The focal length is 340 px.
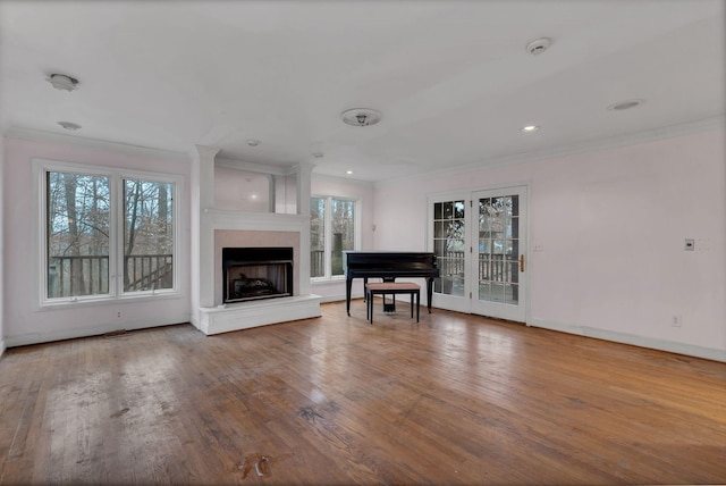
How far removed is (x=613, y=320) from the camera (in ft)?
13.7

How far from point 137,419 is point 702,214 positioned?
5518 millimetres

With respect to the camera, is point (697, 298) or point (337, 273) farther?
point (337, 273)

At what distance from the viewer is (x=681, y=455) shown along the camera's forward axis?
196 centimetres

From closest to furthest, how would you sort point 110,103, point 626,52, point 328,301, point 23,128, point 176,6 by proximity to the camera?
point 176,6, point 626,52, point 110,103, point 23,128, point 328,301

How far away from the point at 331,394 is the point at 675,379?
3.09 meters

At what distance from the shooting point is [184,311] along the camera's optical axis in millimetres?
5004

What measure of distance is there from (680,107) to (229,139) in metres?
4.76

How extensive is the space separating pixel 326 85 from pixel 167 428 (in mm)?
2740

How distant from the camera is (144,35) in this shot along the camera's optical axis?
202cm

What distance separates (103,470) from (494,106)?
12.7ft

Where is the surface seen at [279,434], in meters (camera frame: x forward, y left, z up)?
(2.19, 0.54, -1.24)

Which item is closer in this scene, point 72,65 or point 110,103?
point 72,65

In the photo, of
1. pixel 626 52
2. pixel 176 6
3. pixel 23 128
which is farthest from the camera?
pixel 23 128

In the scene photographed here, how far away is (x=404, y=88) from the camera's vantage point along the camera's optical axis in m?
2.74

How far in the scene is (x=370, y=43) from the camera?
82.9 inches

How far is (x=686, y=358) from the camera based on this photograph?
360 cm

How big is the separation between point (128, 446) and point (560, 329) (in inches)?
192

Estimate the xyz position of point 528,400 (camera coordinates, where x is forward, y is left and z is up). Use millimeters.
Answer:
(2637, -1294, -1232)

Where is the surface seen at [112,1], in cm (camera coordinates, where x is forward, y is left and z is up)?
(173, 129, 124)

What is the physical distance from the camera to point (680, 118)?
3.46m

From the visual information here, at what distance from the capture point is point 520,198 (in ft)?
16.5

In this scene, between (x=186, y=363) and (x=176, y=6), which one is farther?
(x=186, y=363)
